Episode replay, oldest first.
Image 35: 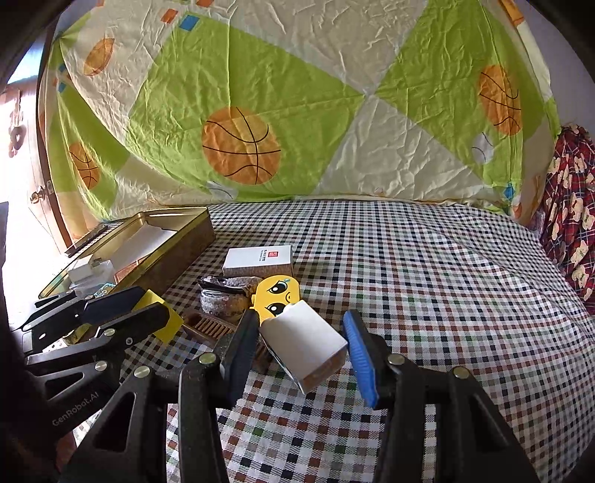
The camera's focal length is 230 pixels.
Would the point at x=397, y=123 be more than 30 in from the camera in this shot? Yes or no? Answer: No.
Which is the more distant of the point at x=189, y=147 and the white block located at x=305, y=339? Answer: The point at x=189, y=147.
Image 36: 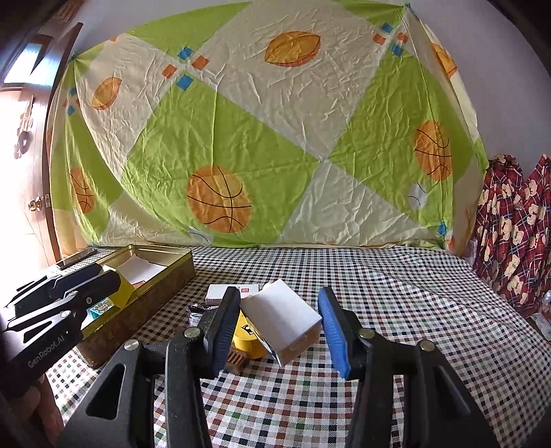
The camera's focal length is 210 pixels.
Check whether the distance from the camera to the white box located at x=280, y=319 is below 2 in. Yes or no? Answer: No.
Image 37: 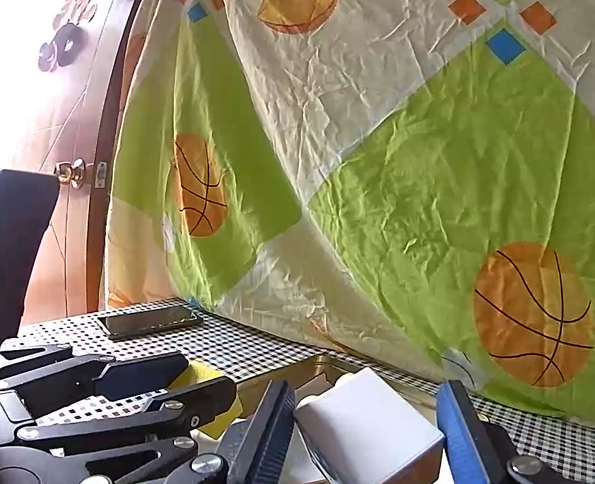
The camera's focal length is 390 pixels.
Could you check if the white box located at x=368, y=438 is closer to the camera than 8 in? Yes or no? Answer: Yes.
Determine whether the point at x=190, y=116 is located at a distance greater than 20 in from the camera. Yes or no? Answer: Yes.
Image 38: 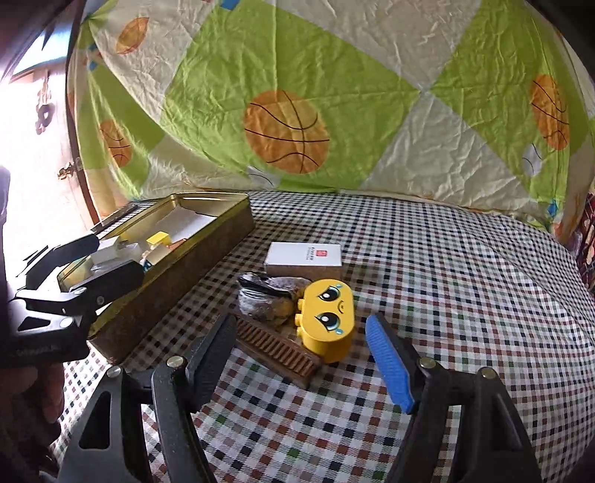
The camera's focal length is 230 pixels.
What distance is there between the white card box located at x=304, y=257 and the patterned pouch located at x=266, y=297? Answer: 2.6 in.
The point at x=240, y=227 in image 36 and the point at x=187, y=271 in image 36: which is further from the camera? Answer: The point at x=240, y=227 in image 36.
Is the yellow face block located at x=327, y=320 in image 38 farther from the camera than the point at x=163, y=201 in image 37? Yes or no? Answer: No.
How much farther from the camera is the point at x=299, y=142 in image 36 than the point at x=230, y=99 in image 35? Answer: 3.8 in.
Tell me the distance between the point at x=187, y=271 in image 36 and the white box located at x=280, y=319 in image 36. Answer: 11.9 in.
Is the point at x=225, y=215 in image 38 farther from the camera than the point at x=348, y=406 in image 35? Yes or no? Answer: Yes.
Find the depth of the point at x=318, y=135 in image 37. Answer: 19.3 in.
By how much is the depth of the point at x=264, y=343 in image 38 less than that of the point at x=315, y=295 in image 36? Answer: 6.2 in.
